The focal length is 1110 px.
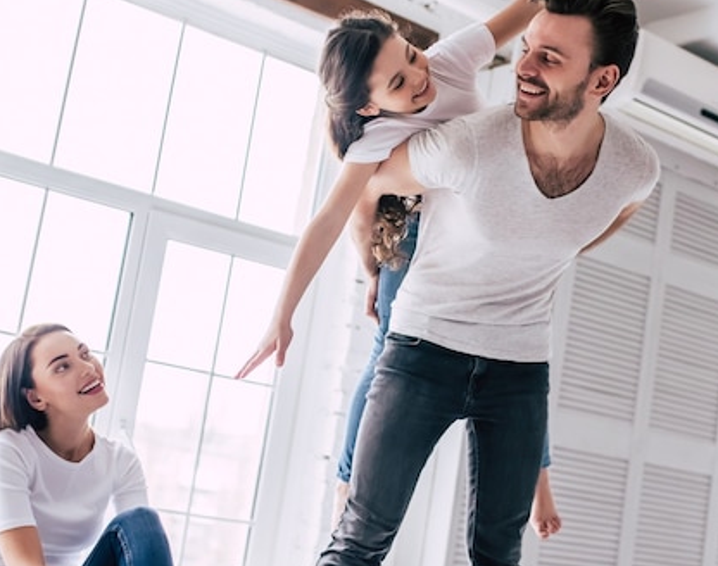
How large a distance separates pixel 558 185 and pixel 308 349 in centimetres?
202

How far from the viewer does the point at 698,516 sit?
447 cm

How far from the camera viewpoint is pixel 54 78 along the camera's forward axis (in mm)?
3525

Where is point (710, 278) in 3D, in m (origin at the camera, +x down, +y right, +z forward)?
(-0.02, 1.47, 4.57)

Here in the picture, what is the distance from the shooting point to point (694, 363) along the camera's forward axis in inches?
178

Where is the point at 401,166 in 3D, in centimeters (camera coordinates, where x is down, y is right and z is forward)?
(-22, 8, 210)

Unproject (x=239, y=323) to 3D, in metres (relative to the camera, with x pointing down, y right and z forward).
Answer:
(0.14, -0.41, 3.81)

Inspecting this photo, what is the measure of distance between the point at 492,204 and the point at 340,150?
0.34 m

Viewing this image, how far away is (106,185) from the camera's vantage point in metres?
3.55

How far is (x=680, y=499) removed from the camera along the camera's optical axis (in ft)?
14.5

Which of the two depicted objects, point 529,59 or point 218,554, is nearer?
point 529,59

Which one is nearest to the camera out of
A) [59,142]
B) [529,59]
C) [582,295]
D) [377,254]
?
[529,59]

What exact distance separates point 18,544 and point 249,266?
1824mm

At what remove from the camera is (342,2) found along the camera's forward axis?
387cm

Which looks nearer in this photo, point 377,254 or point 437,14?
point 377,254

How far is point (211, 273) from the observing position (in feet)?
12.3

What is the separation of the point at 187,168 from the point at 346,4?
80cm

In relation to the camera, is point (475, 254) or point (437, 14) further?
point (437, 14)

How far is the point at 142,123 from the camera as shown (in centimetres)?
367

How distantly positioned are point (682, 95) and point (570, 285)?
86 cm

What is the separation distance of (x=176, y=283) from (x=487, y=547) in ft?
6.03

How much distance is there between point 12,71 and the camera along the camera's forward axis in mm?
3463

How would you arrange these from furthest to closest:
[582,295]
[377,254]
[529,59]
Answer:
[582,295] > [377,254] > [529,59]
